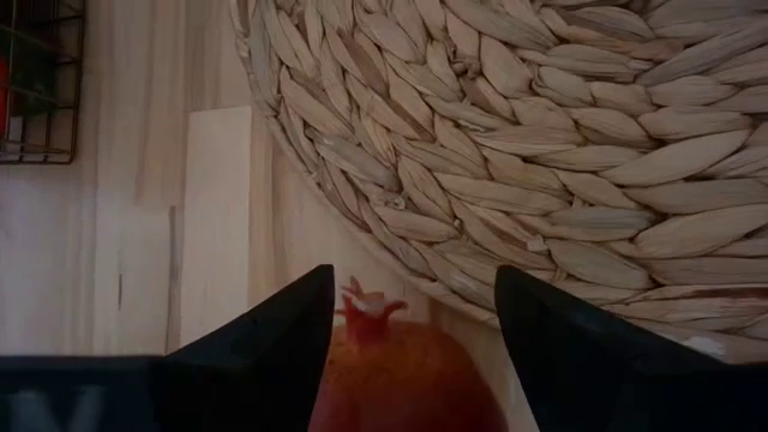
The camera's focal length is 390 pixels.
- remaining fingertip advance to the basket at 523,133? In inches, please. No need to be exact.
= 2
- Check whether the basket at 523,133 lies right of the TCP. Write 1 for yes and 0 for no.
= 1
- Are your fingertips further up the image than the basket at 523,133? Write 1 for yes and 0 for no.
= 0
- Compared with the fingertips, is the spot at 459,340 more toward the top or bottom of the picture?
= bottom
